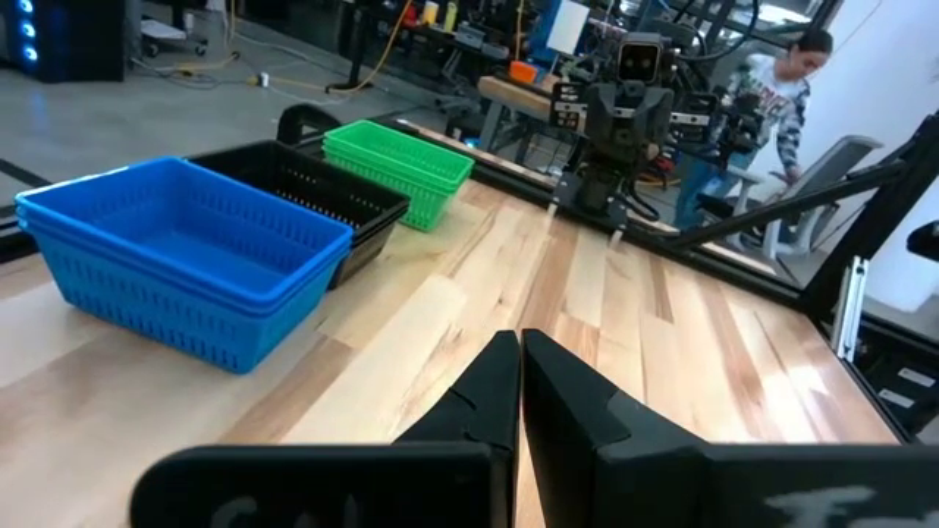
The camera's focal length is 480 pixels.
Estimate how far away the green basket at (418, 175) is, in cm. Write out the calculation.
True size ≈ 14.8 cm
Opposite edges: (322, 148), (453, 197)
Size in the image = sqrt((453 - 322)^2 + (197 - 148)^2) = 140 px
Depth = focal length * true size / size in the image = 480 * 14.8 / 140 = 50.7 cm
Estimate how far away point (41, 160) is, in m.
1.88
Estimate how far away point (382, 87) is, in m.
4.47
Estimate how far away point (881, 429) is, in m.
0.49
